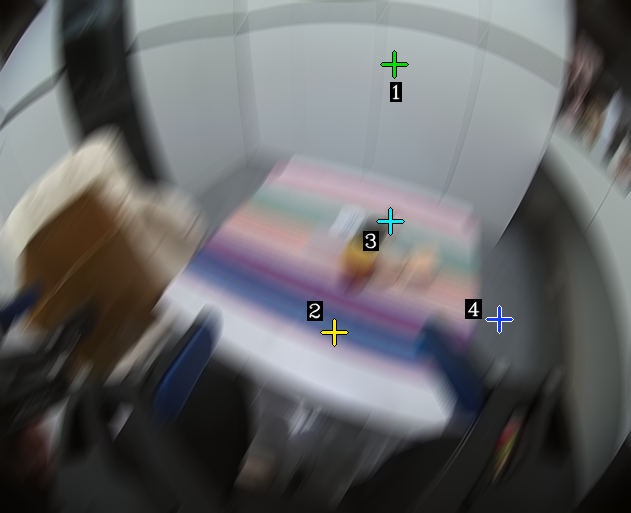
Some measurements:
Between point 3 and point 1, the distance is 36.1 inches.
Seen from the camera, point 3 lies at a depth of 20.1 inches.
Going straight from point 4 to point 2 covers 37.0 inches.
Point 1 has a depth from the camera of 34.1 inches.
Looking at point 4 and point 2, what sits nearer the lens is point 2.
